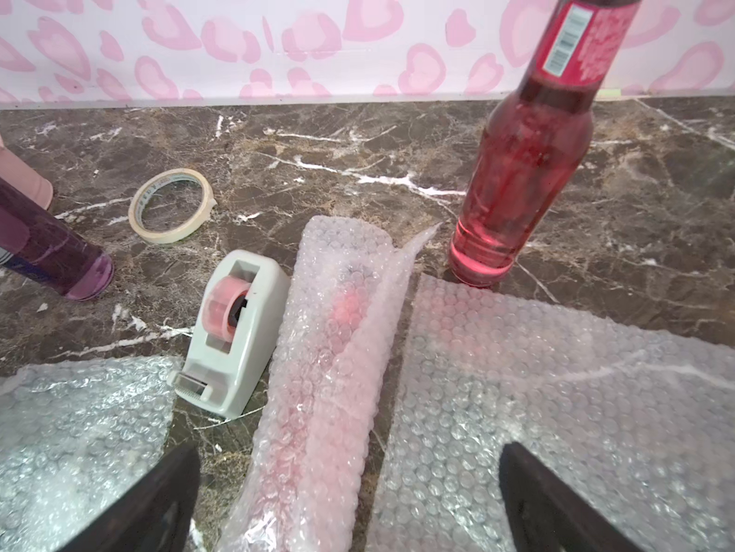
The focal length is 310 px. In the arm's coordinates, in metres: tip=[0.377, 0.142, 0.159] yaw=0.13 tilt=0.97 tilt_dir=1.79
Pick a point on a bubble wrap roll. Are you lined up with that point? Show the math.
Bubble wrap roll: pixel (292, 515)
Where the gripper would land if it went straight down: (373, 462)
Error right in the picture ≈ -0.039 m
Error up in the picture ≈ -0.024 m
Picture right, in the arm's axes = (cos(yaw), sin(yaw)) = (cos(0.13), sin(0.13)) = (0.992, 0.130)
Picture up, in the arm's axes = (-sin(yaw), cos(yaw)) = (-0.130, 0.992)
Move = error right × picture right + error up × picture up = -0.039 × (0.992, 0.130) + (-0.024) × (-0.130, 0.992) = (-0.036, -0.029) m
Target = tip + move = (0.377, 0.142) + (-0.036, -0.029) = (0.341, 0.113) m
Length of the move = √((-0.036)² + (-0.029)²) = 0.046 m
Lined up (within 0.02 m)? 0.046 ≥ 0.02, so no
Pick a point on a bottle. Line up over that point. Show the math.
Bottle: pixel (537, 133)
Where the gripper would land if it went straight down: (373, 462)
Error right in the picture ≈ 0.092 m
Error up in the picture ≈ 0.133 m
Picture right, in the arm's axes = (cos(yaw), sin(yaw)) = (cos(0.13), sin(0.13)) = (0.992, 0.130)
Picture up, in the arm's axes = (-sin(yaw), cos(yaw)) = (-0.130, 0.992)
Move = error right × picture right + error up × picture up = 0.092 × (0.992, 0.130) + 0.133 × (-0.130, 0.992) = (0.074, 0.144) m
Target = tip + move = (0.377, 0.142) + (0.074, 0.144) = (0.451, 0.286) m
Length of the move = √(0.074² + 0.144²) = 0.162 m
Lined up to begin with (within 0.02 m)? 0.162 ≥ 0.02, so no
